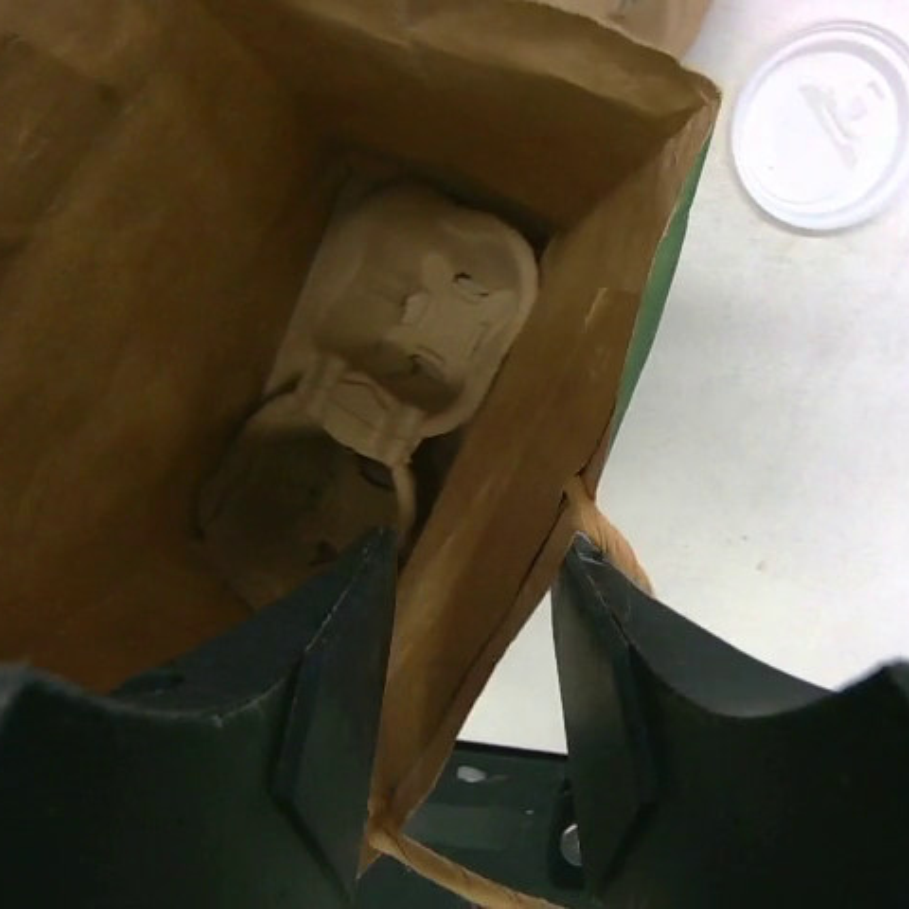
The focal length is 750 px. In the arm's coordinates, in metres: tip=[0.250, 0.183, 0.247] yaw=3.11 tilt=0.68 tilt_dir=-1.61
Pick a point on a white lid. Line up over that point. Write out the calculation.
White lid: pixel (832, 118)
Spot straight below the gripper: (476, 401)
Offset right in the image ≈ 0.173 m
Offset up in the image ≈ 0.140 m
Image right, in the arm's axes = (cos(yaw), sin(yaw)) = (cos(3.11), sin(3.11)) = (-1.000, 0.032)
Image up, in the arm's axes = (-sin(yaw), cos(yaw)) = (-0.032, -1.000)
Move = offset right * image right + offset up * image up = 0.173 * (-1.000, 0.032) + 0.140 * (-0.032, -1.000) = (-0.177, -0.134) m
Target = tip + move = (0.250, 0.183) + (-0.177, -0.134) = (0.073, 0.049) m
Length of the move = sqrt((-0.177)^2 + (-0.134)^2) = 0.222 m
Lined up to begin with (within 0.02 m)? 0.222 >= 0.02, so no
